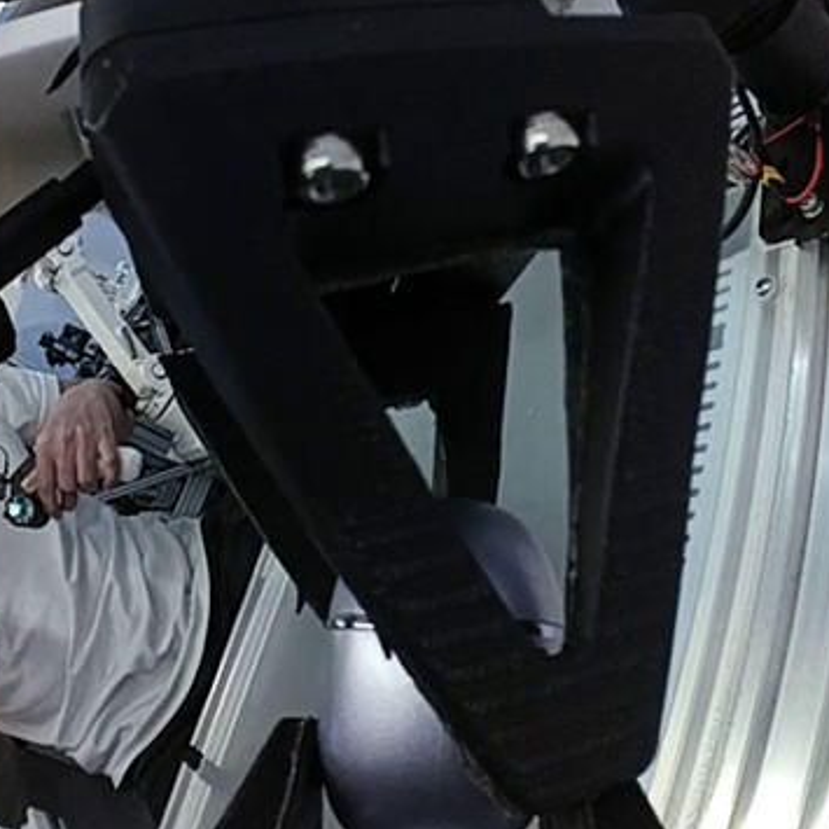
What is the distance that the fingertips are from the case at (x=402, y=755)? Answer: around 0.017 m
